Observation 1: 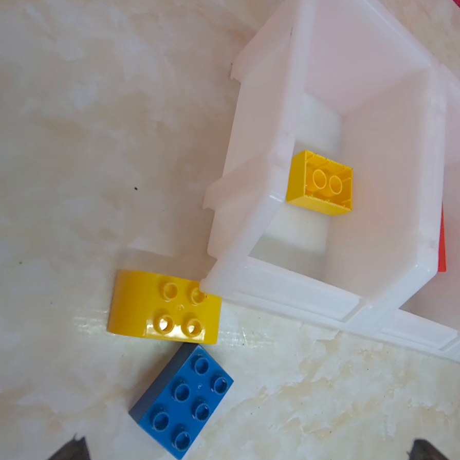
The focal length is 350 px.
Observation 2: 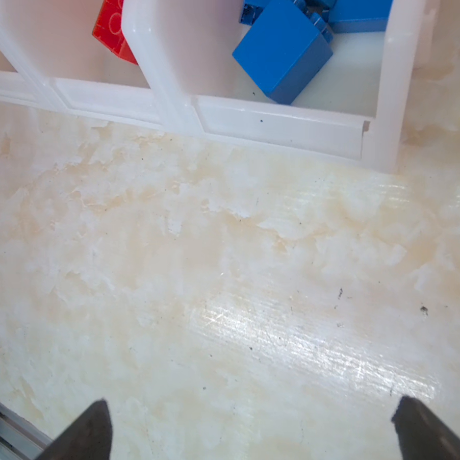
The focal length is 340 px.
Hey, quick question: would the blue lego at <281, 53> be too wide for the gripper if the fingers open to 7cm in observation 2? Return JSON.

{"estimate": false}

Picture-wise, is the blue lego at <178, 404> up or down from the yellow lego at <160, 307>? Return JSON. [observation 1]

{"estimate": "down"}

